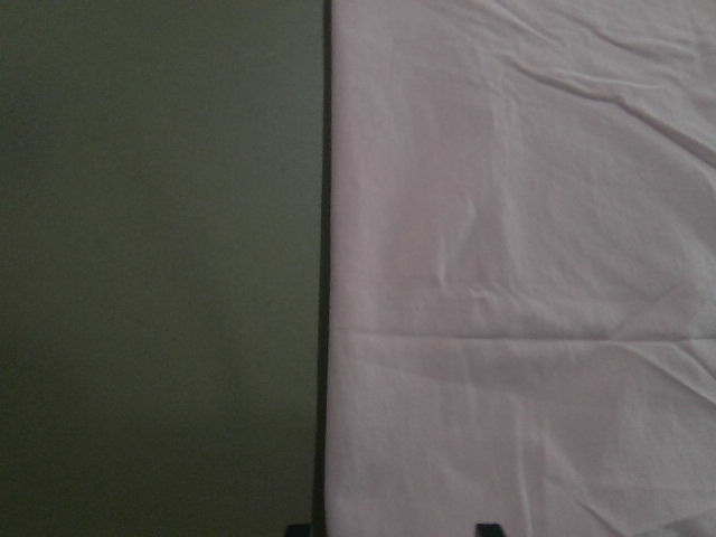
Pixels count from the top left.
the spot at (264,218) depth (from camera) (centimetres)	18.9
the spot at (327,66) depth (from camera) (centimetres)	21.0
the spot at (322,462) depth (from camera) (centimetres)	17.7
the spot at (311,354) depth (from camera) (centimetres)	18.4
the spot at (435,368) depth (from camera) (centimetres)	19.5
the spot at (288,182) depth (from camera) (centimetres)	19.5
